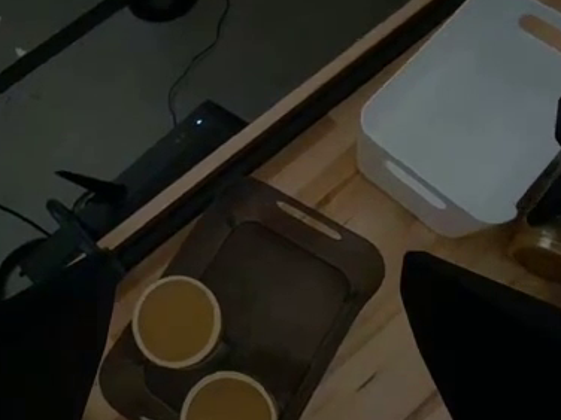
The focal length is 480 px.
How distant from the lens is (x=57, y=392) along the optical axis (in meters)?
0.074

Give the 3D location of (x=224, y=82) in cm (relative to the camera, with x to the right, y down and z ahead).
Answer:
(-17.4, -39.5, 147.4)

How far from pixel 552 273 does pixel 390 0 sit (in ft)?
4.517

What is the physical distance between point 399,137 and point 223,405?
29.4 cm

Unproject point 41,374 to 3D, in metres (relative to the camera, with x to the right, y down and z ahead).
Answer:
(-0.036, 0.025, 0.069)

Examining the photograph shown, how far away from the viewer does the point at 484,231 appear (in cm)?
45.1

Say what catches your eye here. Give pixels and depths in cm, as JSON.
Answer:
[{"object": "brown-grey bin", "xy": [246, 312], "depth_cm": 42.3}]

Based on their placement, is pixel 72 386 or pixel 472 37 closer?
pixel 72 386

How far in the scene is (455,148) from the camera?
472 mm

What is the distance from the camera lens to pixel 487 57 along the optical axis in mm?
474

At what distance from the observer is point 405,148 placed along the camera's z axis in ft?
1.552

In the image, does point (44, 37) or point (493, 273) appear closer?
point (493, 273)

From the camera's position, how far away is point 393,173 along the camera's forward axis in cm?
39.8

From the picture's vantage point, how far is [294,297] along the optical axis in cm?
42.8

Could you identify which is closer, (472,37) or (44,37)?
(472,37)

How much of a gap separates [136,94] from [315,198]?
1.159 metres

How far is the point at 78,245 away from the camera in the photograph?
39.6cm

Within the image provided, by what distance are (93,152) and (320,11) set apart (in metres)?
0.852
